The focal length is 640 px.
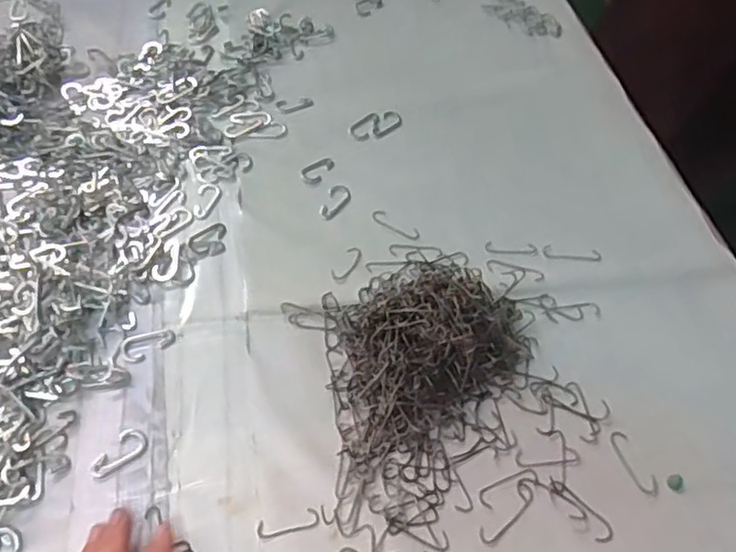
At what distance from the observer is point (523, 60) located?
660 millimetres

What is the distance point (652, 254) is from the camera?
0.528m

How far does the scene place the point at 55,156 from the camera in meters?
0.505

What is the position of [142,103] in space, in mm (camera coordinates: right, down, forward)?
(-205, -157, 565)

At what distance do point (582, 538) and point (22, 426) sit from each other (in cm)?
34.7

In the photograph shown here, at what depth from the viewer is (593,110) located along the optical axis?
603 millimetres

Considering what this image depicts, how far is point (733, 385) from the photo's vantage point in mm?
472

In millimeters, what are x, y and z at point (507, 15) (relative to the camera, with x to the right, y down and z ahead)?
(151, -284, 708)

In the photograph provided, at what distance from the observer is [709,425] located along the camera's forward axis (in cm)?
44.8

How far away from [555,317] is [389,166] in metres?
0.189

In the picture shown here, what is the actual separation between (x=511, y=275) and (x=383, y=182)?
14.7cm

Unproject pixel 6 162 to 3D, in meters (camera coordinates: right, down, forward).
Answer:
(-0.296, -0.093, 0.501)

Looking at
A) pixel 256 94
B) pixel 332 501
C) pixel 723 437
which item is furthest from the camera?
pixel 256 94

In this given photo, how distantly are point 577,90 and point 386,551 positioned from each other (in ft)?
1.531

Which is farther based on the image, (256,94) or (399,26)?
(399,26)

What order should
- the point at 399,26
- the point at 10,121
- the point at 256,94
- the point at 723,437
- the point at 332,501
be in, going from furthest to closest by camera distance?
the point at 399,26
the point at 256,94
the point at 10,121
the point at 723,437
the point at 332,501

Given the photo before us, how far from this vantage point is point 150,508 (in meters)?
0.366

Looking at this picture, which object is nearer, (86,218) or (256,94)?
(86,218)

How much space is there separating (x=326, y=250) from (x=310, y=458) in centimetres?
16.4

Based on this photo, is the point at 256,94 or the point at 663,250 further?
the point at 256,94

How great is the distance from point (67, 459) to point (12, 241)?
17.6 cm

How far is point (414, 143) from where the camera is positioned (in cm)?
57.6

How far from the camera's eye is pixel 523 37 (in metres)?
0.688
